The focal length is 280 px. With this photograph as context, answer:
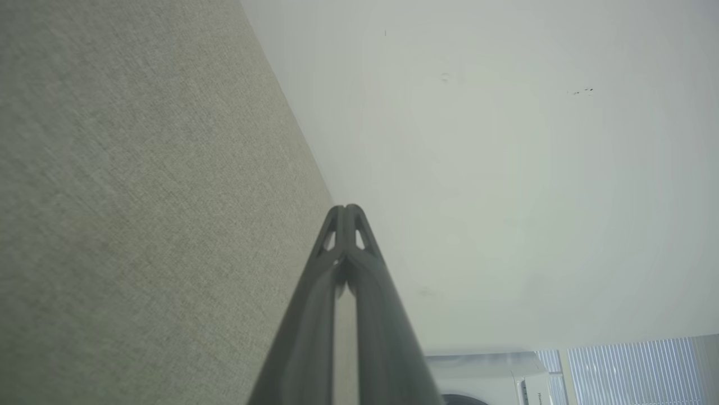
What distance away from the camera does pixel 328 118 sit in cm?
60.3

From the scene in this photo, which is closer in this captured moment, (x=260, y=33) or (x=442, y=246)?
(x=260, y=33)

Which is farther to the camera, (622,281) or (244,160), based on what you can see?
(622,281)

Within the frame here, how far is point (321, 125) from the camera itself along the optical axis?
2.012 ft

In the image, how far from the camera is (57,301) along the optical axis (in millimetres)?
112

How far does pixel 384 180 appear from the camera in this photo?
2.267ft

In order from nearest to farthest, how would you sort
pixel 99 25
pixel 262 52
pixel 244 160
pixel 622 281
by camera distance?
pixel 99 25, pixel 244 160, pixel 262 52, pixel 622 281

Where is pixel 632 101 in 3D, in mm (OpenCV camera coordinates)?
(564, -187, 540)

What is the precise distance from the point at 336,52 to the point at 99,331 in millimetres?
526

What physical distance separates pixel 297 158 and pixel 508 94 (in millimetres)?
450

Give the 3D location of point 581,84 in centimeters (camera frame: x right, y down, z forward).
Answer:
(44.3, -21.4, 53.0)

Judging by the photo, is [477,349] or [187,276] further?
[477,349]

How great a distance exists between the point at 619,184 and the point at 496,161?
1.079 feet

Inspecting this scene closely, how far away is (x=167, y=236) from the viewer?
0.550 ft

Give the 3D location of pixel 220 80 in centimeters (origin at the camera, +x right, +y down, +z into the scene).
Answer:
(-12.6, -10.2, 24.9)

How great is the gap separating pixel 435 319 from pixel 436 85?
0.90 metres

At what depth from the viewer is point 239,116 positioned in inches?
10.41

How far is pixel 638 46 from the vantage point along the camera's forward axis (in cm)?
47.9

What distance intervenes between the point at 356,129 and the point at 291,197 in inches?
12.93

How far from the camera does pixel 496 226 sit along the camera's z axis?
76.7 cm

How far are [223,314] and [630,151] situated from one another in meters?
0.85

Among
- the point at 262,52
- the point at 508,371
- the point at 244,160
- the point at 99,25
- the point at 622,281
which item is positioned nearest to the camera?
the point at 99,25

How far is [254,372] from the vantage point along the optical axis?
21.5cm
